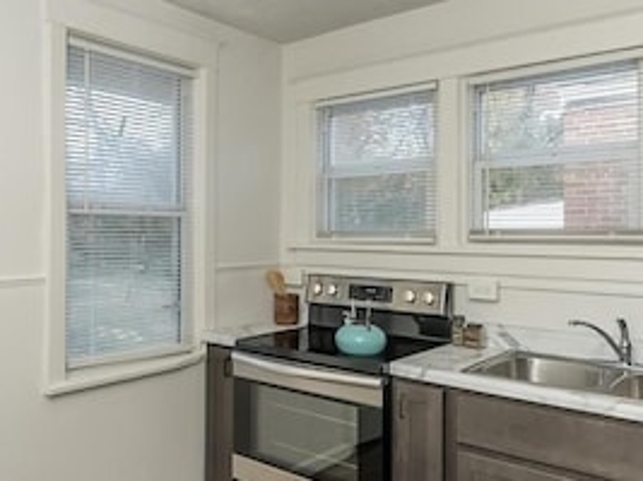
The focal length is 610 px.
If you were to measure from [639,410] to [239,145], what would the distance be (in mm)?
2074

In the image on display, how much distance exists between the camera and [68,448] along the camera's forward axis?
7.69ft

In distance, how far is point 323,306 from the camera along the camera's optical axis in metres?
3.29

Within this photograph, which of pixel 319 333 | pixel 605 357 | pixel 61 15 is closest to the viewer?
pixel 61 15

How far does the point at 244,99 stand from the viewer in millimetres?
3228

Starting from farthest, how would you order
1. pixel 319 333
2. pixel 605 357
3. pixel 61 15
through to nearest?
pixel 319 333
pixel 605 357
pixel 61 15

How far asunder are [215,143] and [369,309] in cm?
112

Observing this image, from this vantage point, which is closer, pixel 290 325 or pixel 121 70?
pixel 121 70

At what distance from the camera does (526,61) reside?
2.77m

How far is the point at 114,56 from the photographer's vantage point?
252 cm

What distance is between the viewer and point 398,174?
127 inches

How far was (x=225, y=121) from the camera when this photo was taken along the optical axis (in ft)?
10.2

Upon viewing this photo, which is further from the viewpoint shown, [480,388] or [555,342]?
[555,342]

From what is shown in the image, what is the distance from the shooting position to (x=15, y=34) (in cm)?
211

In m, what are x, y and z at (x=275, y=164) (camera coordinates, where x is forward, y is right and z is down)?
(3.45, -0.29, -0.43)

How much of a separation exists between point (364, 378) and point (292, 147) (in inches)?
60.2

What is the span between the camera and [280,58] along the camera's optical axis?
3.48 m

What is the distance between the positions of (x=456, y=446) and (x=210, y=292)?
133 cm

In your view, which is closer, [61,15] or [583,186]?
[61,15]

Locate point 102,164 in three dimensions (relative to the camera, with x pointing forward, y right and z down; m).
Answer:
(2.50, -0.96, -0.33)

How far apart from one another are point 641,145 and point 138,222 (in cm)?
208

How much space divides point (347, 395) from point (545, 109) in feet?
4.89

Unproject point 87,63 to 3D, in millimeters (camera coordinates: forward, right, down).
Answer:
(2414, -992, -744)
